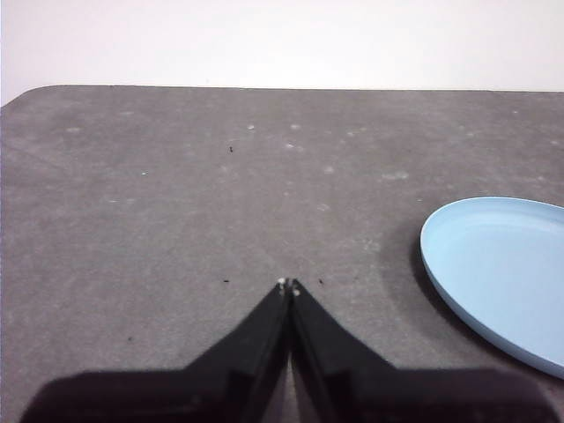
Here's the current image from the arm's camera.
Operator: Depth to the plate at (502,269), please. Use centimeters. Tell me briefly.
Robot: Measured from the camera, the plate at (502,269) is 32.8 cm away.
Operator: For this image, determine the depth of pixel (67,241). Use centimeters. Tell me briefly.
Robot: In this image, the depth of pixel (67,241) is roughly 33.9 cm.
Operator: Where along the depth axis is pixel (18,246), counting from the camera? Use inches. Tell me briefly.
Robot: Pixel (18,246) sits 13.0 in from the camera.
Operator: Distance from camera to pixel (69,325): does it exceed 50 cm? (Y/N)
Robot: N
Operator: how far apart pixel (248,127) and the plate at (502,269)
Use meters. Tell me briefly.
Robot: Measured in 3D, the distance from pixel (248,127) to the plate at (502,269) is 0.382 m.
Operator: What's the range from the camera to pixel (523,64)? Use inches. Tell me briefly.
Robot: Pixel (523,64) has a depth from the camera of 30.6 in.
